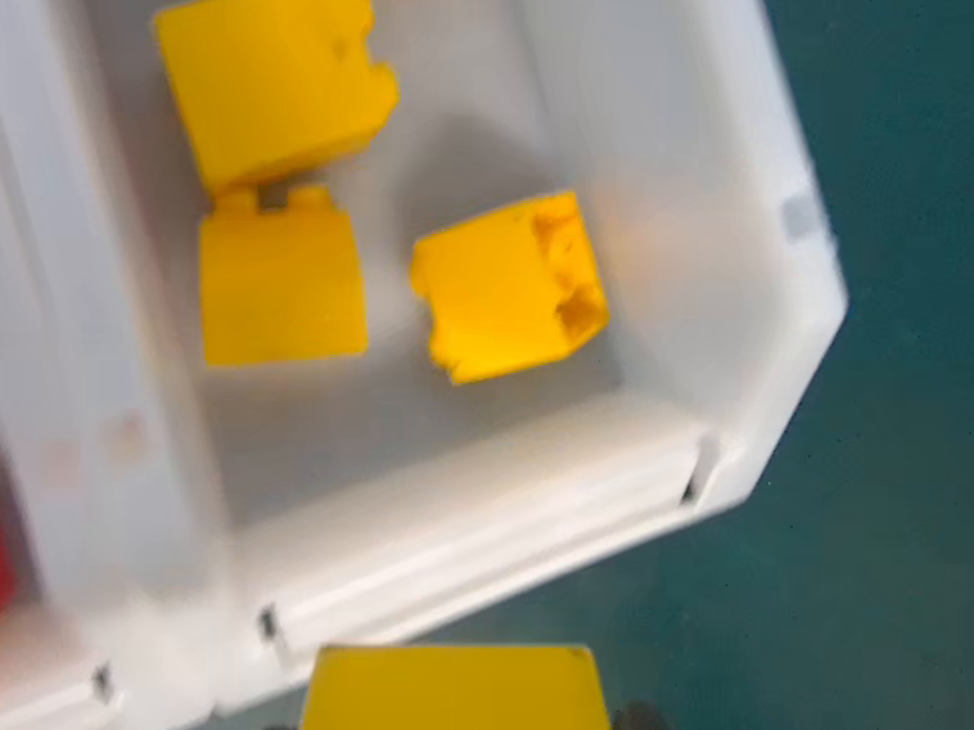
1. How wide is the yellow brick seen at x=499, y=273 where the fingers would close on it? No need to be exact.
0.04 m
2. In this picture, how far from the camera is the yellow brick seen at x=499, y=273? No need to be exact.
0.19 m
